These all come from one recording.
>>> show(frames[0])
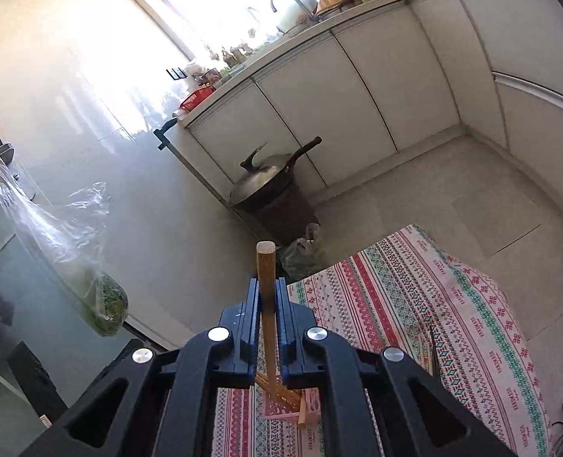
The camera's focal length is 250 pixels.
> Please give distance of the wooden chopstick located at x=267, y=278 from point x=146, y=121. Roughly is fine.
100 centimetres.
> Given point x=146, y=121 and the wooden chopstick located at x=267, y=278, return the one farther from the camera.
Point x=146, y=121.
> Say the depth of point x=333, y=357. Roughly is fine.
6 centimetres.
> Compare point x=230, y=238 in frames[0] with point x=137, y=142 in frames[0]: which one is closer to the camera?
Point x=137, y=142 in frames[0].
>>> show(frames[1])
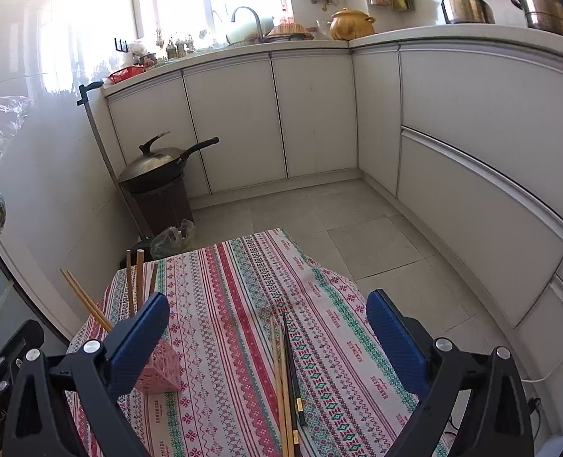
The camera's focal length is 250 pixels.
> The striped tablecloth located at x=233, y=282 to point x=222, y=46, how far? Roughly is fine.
154 centimetres.
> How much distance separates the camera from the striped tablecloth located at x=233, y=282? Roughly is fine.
46 centimetres.
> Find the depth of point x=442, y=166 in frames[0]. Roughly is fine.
92 centimetres.
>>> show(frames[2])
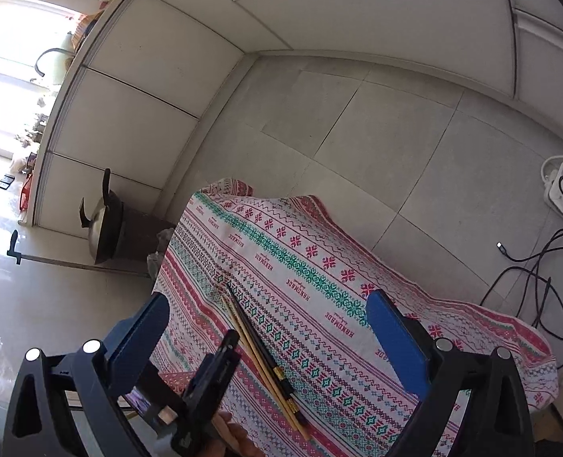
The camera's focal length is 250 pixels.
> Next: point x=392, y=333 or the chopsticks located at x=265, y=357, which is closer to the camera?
Point x=392, y=333.
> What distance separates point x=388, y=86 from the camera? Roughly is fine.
54 centimetres.
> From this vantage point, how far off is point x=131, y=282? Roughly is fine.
99 centimetres.
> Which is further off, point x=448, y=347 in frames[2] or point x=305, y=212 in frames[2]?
Point x=305, y=212 in frames[2].
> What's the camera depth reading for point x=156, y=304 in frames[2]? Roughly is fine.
9 centimetres.
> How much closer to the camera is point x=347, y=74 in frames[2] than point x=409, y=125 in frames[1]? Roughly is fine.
10 centimetres.
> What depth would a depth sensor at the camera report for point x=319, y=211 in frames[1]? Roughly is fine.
113 centimetres.
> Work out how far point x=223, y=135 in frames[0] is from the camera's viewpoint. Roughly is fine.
107 centimetres.
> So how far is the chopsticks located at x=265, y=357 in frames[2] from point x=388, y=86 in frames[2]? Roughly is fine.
68 centimetres.
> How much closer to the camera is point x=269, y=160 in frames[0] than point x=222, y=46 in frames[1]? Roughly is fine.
30 centimetres.
